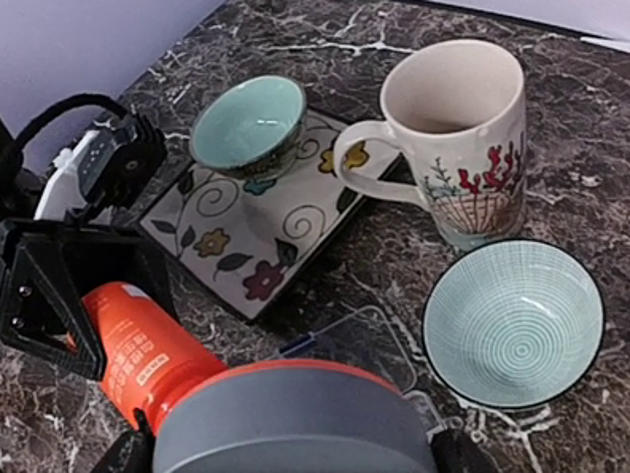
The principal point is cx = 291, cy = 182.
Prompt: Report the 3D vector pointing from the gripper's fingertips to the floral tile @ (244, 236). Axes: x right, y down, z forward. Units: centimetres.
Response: -4.3, -0.3, 40.4

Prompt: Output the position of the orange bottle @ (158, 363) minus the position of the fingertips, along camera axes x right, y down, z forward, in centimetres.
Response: -5.9, 2.8, 13.5

